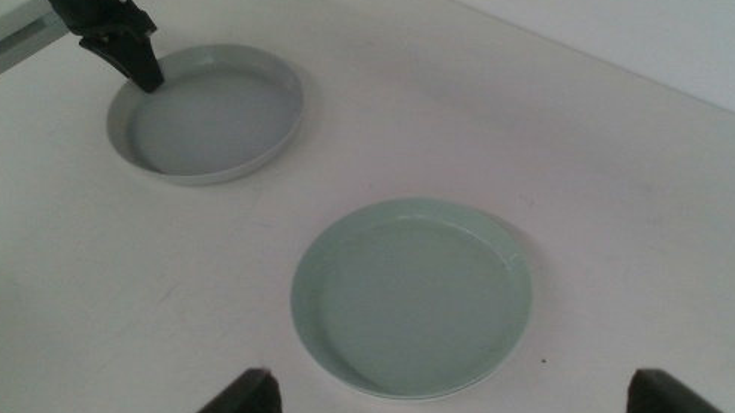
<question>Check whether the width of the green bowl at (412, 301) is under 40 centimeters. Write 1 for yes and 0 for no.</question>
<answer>1</answer>
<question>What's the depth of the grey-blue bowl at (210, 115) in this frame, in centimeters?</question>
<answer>66.7 centimeters</answer>
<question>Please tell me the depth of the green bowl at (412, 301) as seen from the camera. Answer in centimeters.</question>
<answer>52.3 centimeters</answer>
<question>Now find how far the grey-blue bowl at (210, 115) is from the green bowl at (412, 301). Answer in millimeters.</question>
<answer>299 millimeters</answer>
